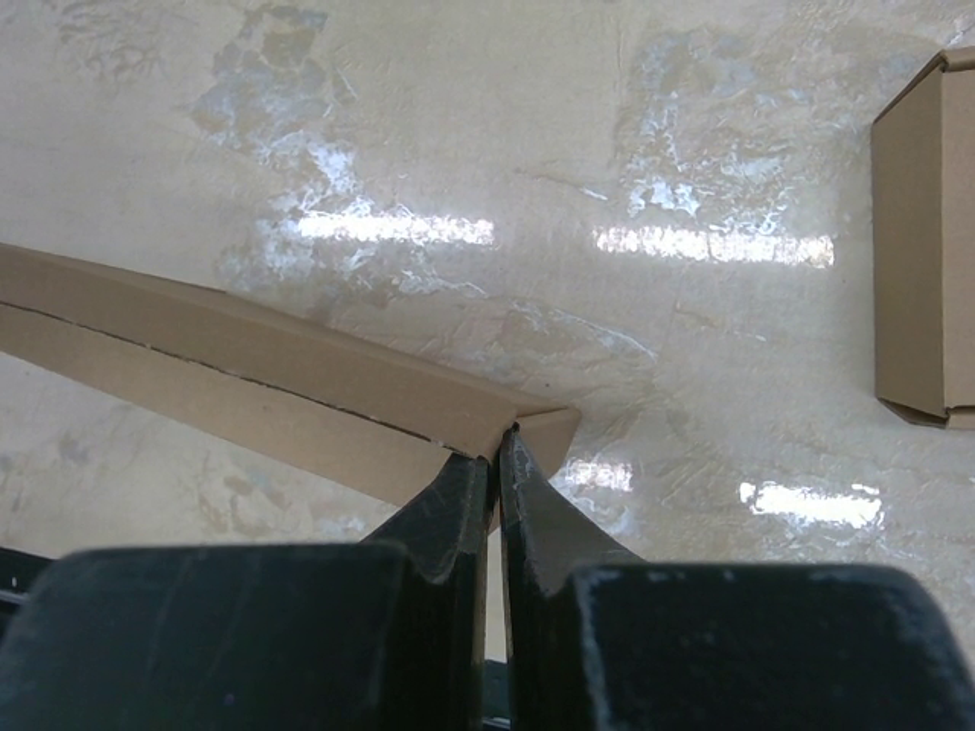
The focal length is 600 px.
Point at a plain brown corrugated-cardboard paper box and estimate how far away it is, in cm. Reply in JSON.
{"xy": [925, 130], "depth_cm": 18.8}
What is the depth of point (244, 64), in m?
0.306
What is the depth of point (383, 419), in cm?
15.2
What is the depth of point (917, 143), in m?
0.193
